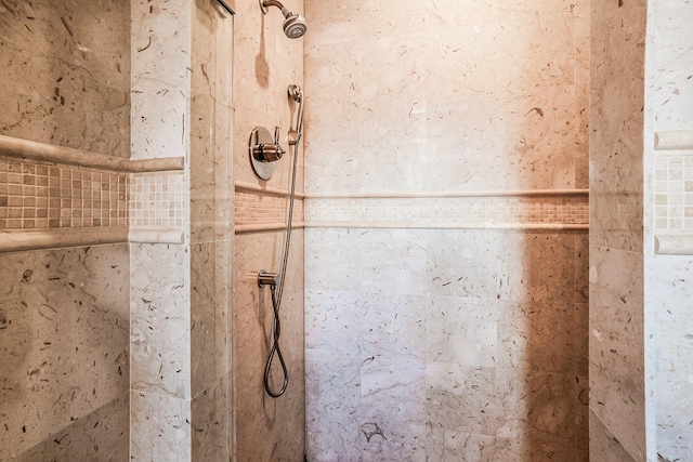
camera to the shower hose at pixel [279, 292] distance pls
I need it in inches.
Its depth is about 50.9in.
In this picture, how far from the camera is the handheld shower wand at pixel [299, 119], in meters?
It's 1.408m away.
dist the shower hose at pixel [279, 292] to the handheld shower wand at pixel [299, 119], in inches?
25.2in or so.
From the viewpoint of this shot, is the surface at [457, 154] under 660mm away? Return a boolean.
False
